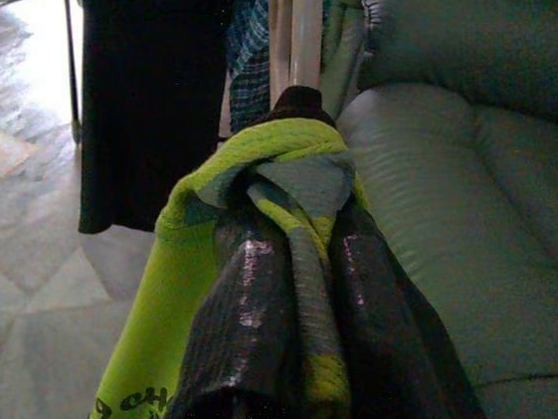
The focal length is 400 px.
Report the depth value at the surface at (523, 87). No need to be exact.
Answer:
884 millimetres.
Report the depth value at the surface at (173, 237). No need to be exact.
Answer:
99 millimetres.
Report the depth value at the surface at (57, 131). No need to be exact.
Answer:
1241 millimetres.
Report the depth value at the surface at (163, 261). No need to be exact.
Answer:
106 millimetres.
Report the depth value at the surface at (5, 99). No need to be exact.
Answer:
1306 millimetres.
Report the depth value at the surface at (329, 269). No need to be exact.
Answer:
68 millimetres.
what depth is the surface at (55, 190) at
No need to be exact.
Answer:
1072 millimetres.
